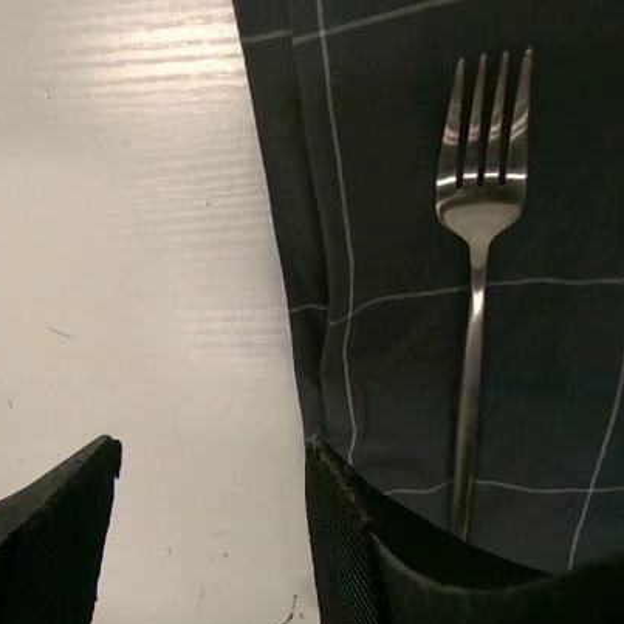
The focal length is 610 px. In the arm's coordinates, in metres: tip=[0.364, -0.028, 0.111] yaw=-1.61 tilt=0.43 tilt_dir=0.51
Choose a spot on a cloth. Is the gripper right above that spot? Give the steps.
Cloth: at (607, 294)
Going straight down, the gripper lands at: (277, 297)
Offset right in the image ≈ 0.109 m
Offset up in the image ≈ 0.015 m
Image right, in the arm's axes = (cos(yaw), sin(yaw)) = (cos(-1.61), sin(-1.61)) = (-0.039, -0.999)
Image up, in the arm's axes = (-sin(yaw), cos(yaw)) = (0.999, -0.039)
Move = offset right * image right + offset up * image up = 0.109 * (-0.039, -0.999) + 0.015 * (0.999, -0.039) = (0.011, -0.109) m
Goal = tip + move = (0.364, -0.028) + (0.011, -0.109) = (0.375, -0.137) m
Length of the move = sqrt(0.011^2 + (-0.109)^2) = 0.110 m
Lined up (within 0.02 m)? 0.110 >= 0.02, so no
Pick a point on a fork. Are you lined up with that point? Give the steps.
Fork: at (480, 197)
Going straight down, the gripper lands at: (277, 297)
Offset right in the image ≈ 0.064 m
Offset up in the image ≈ 0.044 m
Image right, in the arm's axes = (cos(yaw), sin(yaw)) = (cos(-1.61), sin(-1.61)) = (-0.039, -0.999)
Image up, in the arm's axes = (-sin(yaw), cos(yaw)) = (0.999, -0.039)
Move = offset right * image right + offset up * image up = 0.064 * (-0.039, -0.999) + 0.044 * (0.999, -0.039) = (0.041, -0.066) m
Goal = tip + move = (0.364, -0.028) + (0.041, -0.066) = (0.405, -0.094) m
Length of the move = sqrt(0.041^2 + (-0.066)^2) = 0.078 m
Lined up (within 0.02 m)? 0.078 >= 0.02, so no
